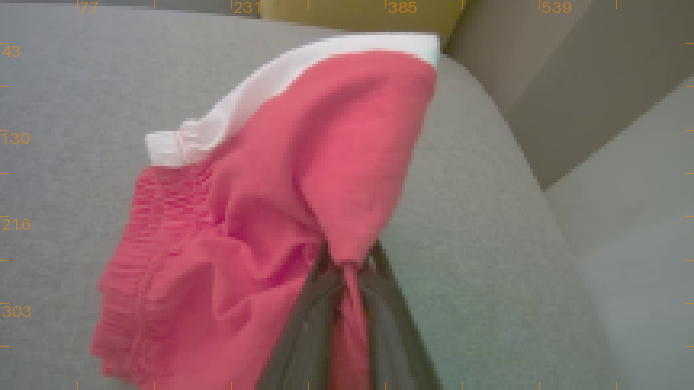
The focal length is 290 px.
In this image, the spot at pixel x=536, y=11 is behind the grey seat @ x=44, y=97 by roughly 6.1 inches.
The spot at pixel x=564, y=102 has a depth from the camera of 14.8 inches.
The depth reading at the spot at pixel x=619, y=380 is 7.4 inches.
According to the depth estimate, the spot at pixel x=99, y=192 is 7.1 inches from the camera.
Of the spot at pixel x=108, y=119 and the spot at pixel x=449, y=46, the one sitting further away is the spot at pixel x=449, y=46.
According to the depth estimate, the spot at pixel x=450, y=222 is 9.0 inches from the camera.
